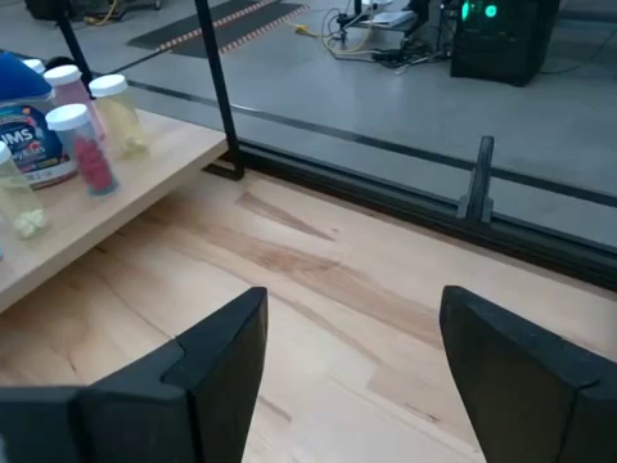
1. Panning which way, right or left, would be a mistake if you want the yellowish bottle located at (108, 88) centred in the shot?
right
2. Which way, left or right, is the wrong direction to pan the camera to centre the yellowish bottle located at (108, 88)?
right
